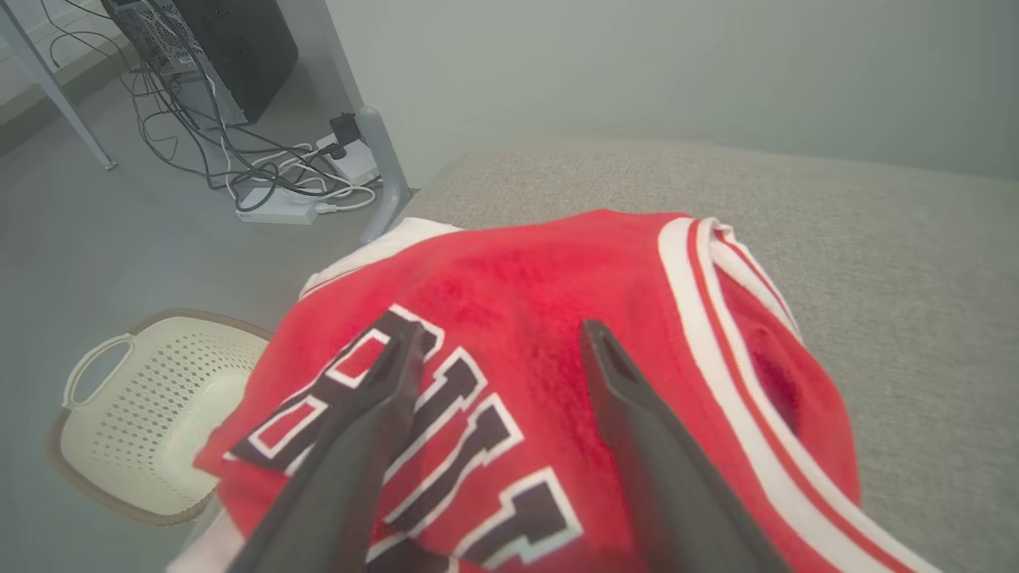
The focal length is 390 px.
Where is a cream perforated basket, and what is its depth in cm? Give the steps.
Position in the image: (136, 413)
Endpoints: (113, 509), (186, 310)
Apparent size = √((186 − 113)² + (509 − 310)²) = 212 px
Actual size ≈ 25.0 cm
Depth = focal length × actual size ÷ apparent size = 390 × 25.0 ÷ 212 = 46.0 cm
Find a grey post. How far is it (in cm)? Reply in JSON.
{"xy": [384, 151], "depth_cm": 67.0}
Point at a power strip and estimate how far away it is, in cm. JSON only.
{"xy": [278, 212], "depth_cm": 82.6}
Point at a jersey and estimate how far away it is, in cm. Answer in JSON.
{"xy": [558, 318], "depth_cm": 12.1}
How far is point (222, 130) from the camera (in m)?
0.987
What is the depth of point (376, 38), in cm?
52.9
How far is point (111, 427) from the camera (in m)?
0.481
